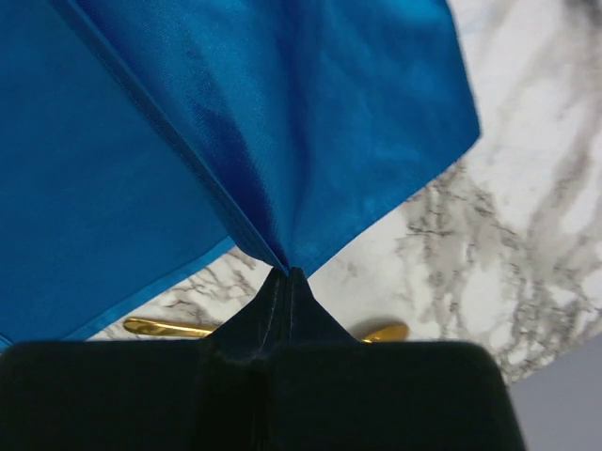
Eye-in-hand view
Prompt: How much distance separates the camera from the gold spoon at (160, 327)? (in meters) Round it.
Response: 0.23 m

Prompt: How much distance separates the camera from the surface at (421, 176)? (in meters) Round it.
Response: 0.23 m

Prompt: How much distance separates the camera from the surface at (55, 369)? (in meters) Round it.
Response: 0.03 m

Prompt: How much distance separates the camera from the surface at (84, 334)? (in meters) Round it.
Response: 0.22 m

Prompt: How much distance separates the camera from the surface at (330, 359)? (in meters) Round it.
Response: 0.03 m

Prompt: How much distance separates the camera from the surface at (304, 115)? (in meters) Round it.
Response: 0.20 m

